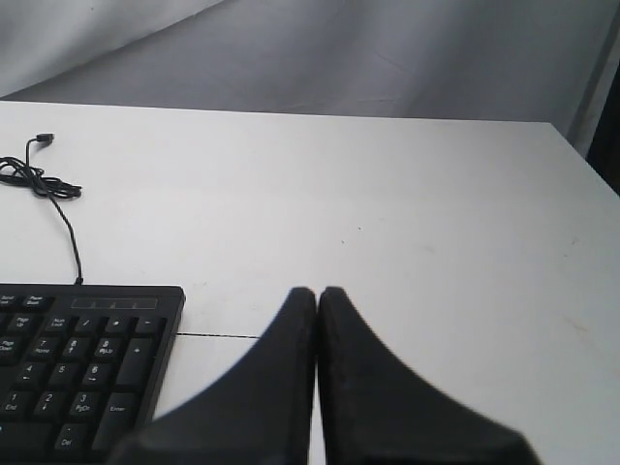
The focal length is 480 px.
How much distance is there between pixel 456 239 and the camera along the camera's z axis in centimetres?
44.6

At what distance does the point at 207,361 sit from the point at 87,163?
325mm

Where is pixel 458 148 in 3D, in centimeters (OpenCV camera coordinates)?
(18.9, -8.1, 60.8)

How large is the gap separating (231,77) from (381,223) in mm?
575

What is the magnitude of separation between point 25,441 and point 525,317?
1.100 feet

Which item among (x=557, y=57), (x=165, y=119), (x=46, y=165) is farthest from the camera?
(x=557, y=57)

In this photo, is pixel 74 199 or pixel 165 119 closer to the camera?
pixel 74 199

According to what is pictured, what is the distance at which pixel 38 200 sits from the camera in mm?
475

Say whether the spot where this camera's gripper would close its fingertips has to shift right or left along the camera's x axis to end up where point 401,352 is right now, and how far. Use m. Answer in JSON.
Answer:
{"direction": "right", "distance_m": 0.063}

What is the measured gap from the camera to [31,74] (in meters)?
0.934

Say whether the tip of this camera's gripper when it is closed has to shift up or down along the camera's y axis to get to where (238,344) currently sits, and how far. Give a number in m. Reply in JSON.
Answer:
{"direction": "down", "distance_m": 0.058}

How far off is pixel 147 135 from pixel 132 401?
16.12 inches

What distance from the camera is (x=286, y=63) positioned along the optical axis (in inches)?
35.52

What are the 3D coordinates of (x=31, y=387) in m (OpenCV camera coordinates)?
(-0.159, 0.100, 0.275)

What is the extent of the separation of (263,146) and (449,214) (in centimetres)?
24.4

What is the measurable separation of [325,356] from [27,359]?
267mm

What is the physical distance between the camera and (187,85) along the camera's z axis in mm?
933

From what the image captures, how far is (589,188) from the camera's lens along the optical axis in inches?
21.08

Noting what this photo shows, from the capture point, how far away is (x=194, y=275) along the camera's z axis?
39.1cm

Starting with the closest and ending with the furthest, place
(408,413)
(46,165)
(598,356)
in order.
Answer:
(408,413)
(598,356)
(46,165)

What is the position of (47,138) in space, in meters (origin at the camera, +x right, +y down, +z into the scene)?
(-0.313, -0.089, 0.576)

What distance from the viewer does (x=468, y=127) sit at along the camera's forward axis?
664mm

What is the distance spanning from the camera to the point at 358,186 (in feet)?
1.711

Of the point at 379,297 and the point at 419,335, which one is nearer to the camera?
the point at 419,335

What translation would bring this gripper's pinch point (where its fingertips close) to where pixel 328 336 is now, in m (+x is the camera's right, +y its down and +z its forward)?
(0.002, -0.010, -0.028)

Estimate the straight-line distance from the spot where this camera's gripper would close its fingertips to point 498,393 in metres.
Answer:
0.240

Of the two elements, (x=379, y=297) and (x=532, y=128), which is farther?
(x=532, y=128)
